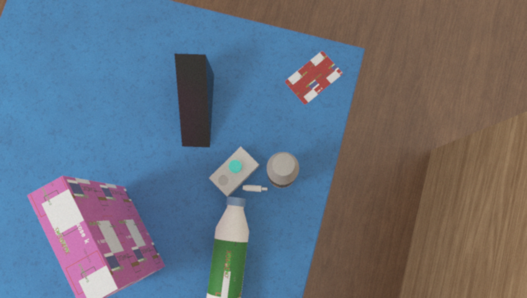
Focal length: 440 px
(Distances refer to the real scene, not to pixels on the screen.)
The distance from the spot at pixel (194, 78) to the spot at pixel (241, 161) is 15.1 cm.
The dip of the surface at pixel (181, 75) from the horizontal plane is 37°.
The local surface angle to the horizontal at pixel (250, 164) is 0°.
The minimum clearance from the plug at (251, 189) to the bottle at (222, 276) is 1.7 cm.
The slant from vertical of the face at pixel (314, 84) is 90°.
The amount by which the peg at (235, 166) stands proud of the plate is 0.7 cm.
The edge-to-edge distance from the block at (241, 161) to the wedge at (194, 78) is 3.9 cm.
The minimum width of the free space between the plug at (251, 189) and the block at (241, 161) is 0.5 cm.
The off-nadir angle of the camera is 8°.
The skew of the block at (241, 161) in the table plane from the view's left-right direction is 45°.
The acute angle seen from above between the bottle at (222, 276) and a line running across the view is 83°.
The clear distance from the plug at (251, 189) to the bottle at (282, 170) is 0.9 cm.
